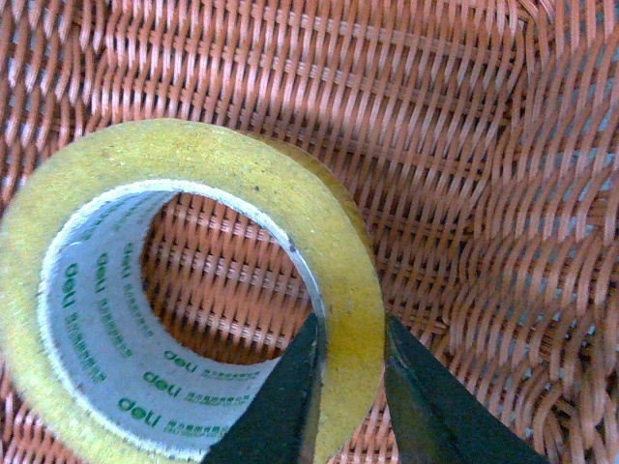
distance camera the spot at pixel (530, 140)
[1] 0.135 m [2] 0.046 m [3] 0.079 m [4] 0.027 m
1
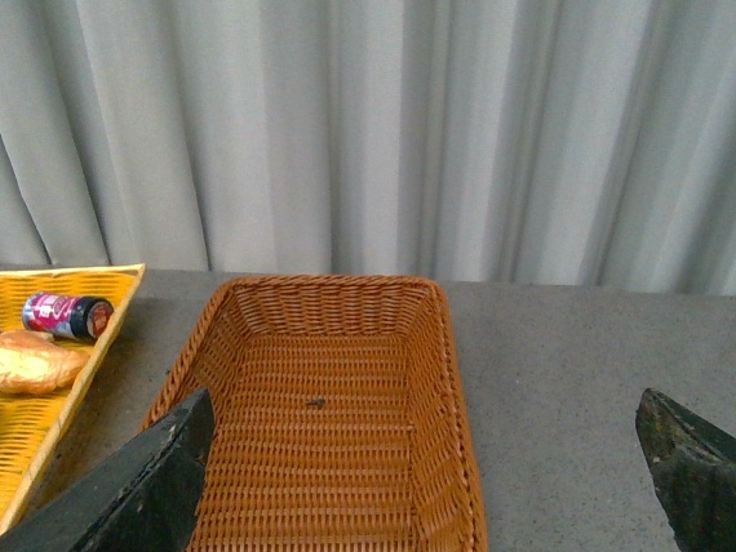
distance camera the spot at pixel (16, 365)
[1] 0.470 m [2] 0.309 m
1
